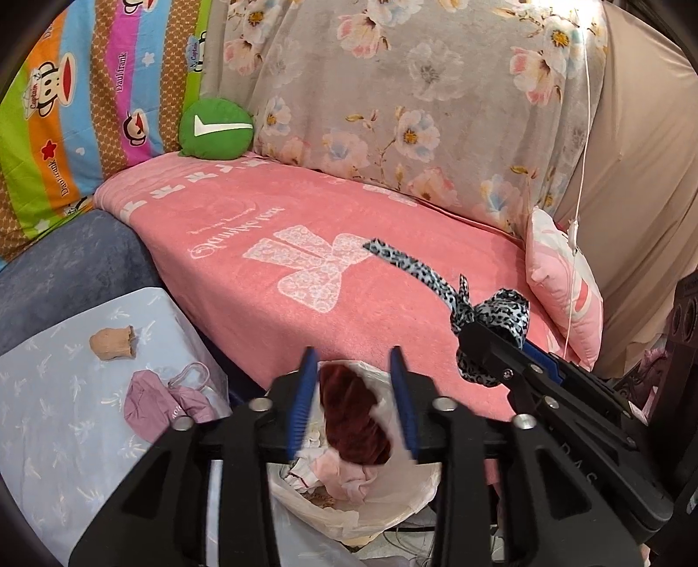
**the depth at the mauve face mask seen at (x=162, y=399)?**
I'd say 23.3 cm.

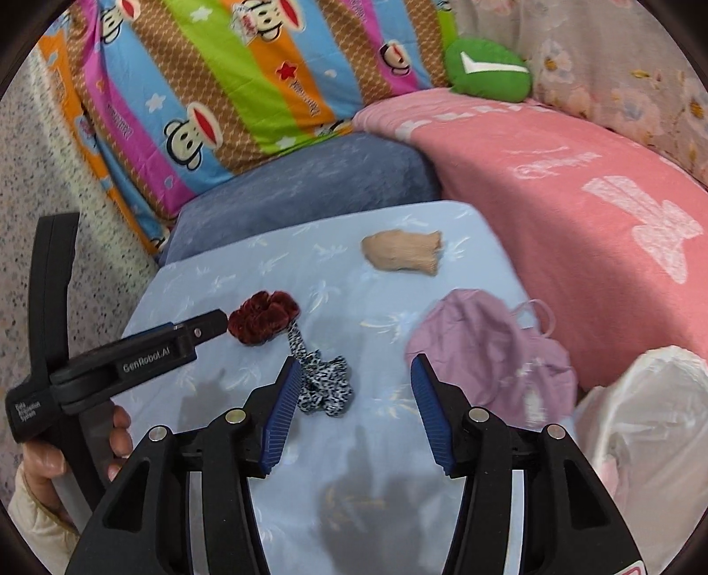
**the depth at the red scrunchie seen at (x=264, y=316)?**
I'd say 28.4 cm.

